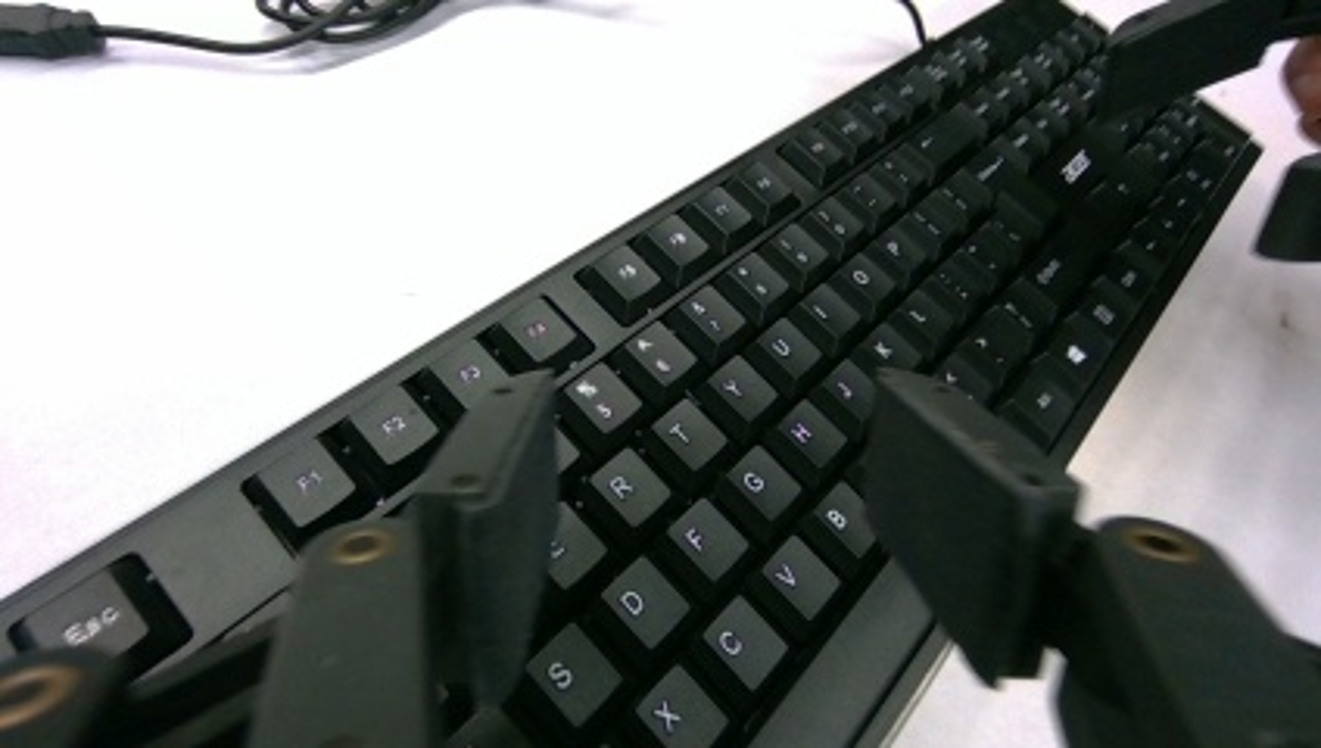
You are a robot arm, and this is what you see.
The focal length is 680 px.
<question>How wide is the letter key at <767, 484> from the gripper's point of view?</question>
<answer>roughly 0.015 m</answer>
<question>Between the letter key at <767, 484> and the keyboard at <1079, 169>, which is nearer the lens?</question>
<answer>the letter key</answer>
